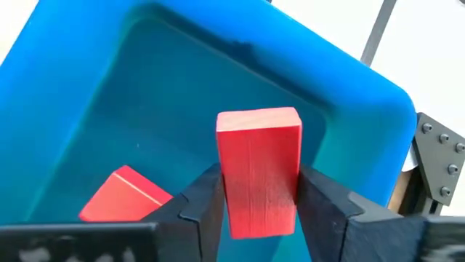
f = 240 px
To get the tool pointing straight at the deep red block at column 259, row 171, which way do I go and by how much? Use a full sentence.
For the TCP to aim directly at the deep red block at column 259, row 171, the required in-plane correction is 0.2 centimeters to the left and 1.0 centimeters up.
